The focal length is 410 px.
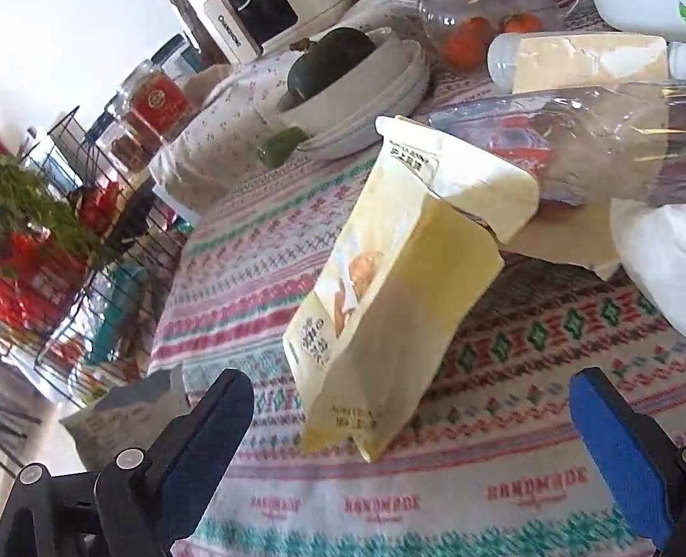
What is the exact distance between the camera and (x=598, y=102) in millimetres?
143

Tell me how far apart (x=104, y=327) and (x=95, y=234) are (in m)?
0.13

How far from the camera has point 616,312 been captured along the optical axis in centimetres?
14.7

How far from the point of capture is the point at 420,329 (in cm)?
15.0

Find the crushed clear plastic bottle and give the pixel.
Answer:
(641,145)

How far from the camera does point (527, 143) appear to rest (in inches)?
6.78

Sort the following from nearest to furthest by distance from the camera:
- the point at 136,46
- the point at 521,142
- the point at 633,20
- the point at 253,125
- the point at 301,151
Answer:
the point at 521,142 < the point at 633,20 < the point at 301,151 < the point at 253,125 < the point at 136,46

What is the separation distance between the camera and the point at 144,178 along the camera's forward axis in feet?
2.34

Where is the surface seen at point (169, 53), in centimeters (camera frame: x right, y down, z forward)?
(-36.7, -43.4, 67.4)

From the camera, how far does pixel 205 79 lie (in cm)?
63.2

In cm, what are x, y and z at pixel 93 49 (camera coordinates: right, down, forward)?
(-67.2, -55.9, 78.3)

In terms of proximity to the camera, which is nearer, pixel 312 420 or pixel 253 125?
pixel 312 420

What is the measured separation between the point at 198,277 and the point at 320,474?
0.30 m

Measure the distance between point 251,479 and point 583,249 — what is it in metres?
0.22

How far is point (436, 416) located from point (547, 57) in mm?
234

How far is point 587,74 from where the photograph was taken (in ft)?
0.64

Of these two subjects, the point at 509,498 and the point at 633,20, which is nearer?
the point at 509,498

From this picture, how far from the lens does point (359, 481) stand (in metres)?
0.18

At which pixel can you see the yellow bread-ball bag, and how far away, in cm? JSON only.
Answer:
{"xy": [404, 284], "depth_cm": 14.1}
